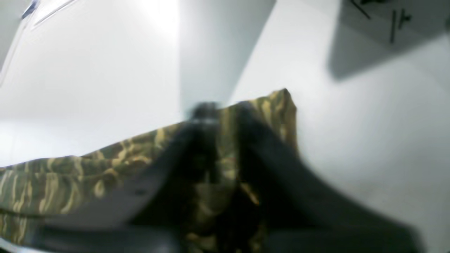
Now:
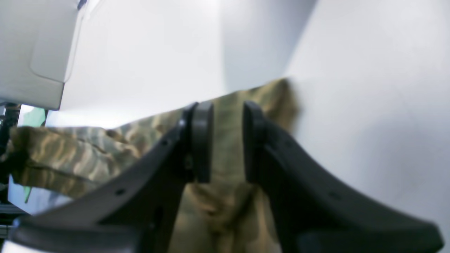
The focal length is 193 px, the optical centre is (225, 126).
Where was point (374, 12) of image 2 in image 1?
[276, 79]
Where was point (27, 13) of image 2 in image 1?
out of view
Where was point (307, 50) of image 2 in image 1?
[240, 95]
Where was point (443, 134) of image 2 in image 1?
[305, 148]
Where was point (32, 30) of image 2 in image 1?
out of view
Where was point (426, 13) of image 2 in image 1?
[299, 84]
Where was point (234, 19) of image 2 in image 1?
[191, 63]
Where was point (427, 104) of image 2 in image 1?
[298, 132]
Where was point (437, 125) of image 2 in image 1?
[302, 144]
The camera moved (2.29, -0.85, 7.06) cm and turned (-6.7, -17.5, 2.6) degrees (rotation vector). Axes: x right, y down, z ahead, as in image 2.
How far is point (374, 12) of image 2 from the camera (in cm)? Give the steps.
In image 1: (276, 79)
Lens distortion: small
Without the rotation = (276, 79) rotated by (6.7, 17.5, -2.6) degrees = (348, 41)
Shift in y = 41 - 12 = 29 px
Pixels from centre = 41 - 126 = -85 px
Depth = (focal length · move down - pixels from centre · move ahead) / shift = (193 · (-0.85) - (-85) · 7.06) / 29 = (-164.05 - (-600.1)) / 29 = 436.05 / 29 = 15.0 cm
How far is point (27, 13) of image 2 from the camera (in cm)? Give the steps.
In image 1: out of view, so can't triangulate
Depth by eye ≈ 62.6 cm
